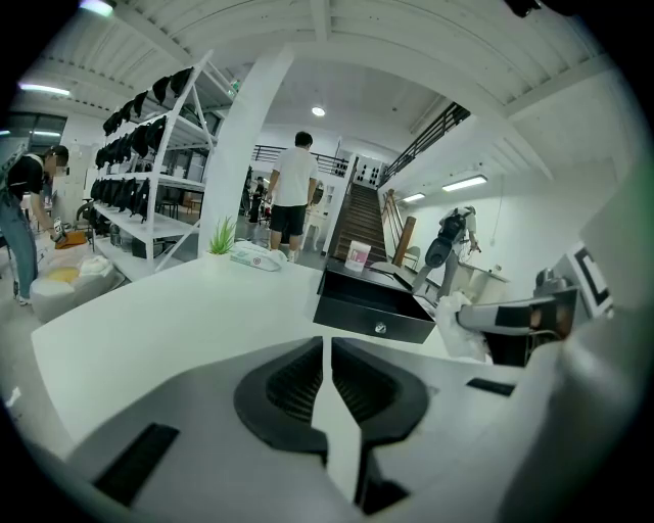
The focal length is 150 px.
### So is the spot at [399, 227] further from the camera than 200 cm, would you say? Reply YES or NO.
YES

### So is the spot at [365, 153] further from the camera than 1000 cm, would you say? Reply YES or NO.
NO

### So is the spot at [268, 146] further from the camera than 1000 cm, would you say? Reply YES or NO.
NO

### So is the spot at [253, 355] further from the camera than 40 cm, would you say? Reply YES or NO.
NO

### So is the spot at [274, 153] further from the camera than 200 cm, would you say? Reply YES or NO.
YES

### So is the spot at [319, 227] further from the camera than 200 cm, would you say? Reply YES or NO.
YES

